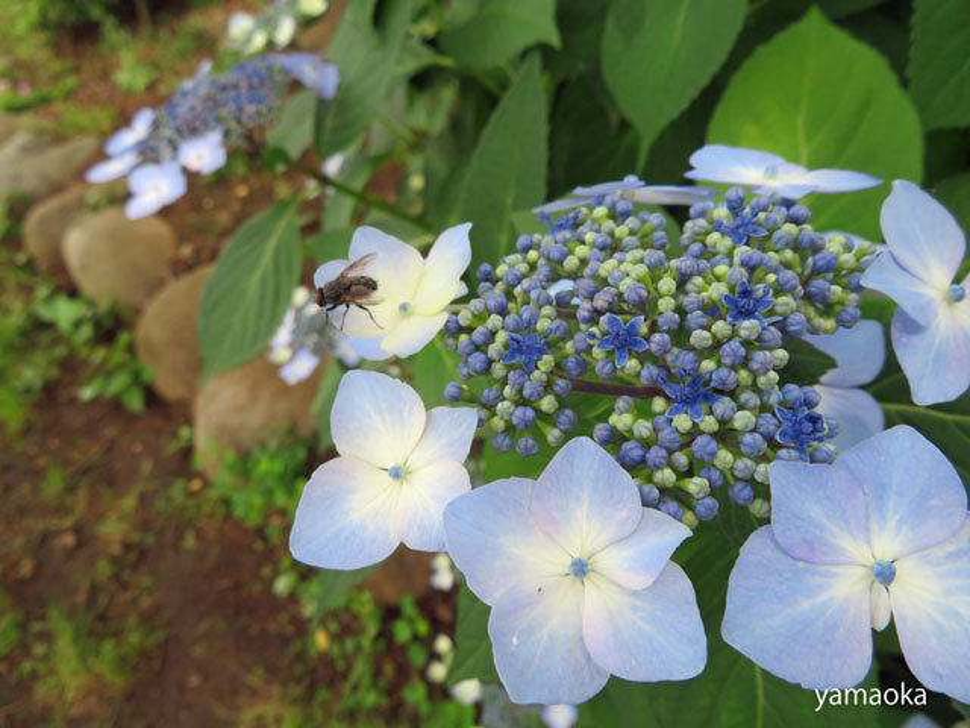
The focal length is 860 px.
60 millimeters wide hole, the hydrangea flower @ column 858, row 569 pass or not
Yes
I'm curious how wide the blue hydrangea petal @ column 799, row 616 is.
2.8 centimeters
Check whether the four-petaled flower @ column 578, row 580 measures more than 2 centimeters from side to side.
Yes
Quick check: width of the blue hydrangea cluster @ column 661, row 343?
7.8 centimeters
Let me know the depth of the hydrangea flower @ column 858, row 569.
14.5 centimeters
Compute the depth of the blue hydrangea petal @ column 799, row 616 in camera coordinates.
14.1 centimeters
